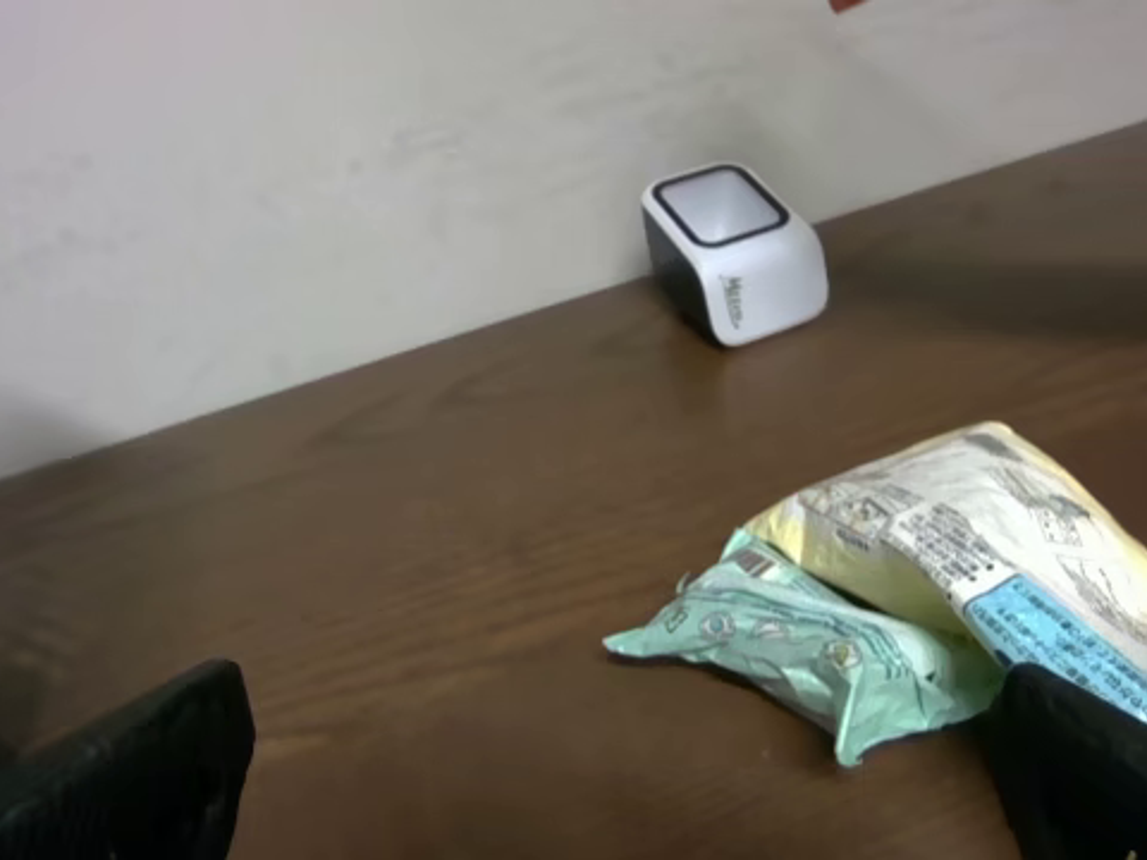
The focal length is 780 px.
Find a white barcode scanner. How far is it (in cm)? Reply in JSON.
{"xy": [737, 254], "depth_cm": 47.8}
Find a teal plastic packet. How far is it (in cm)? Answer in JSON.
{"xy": [885, 679], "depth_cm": 24.2}
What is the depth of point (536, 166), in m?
0.560
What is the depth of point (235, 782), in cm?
9.8
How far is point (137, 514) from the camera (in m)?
0.458
